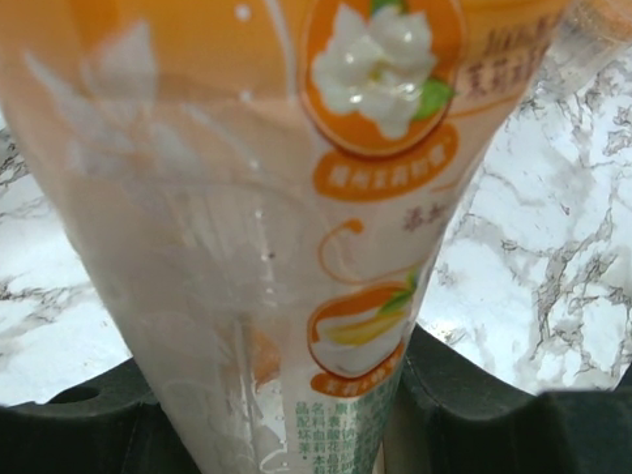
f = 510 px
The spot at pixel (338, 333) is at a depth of 6.0 cm.
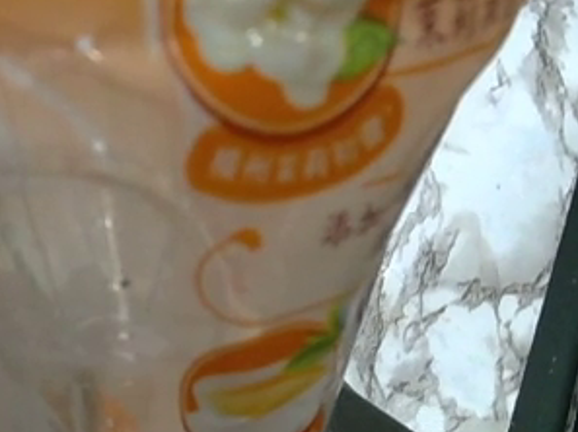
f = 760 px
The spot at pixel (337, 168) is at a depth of 5.3 cm.
